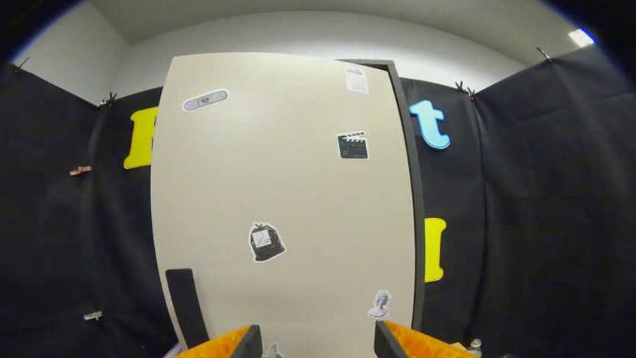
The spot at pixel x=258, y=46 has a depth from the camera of 949 millimetres.
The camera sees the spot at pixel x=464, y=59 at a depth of 1083 millimetres.
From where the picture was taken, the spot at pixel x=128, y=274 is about 657 millimetres away.
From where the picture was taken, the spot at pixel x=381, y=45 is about 1025 millimetres away.
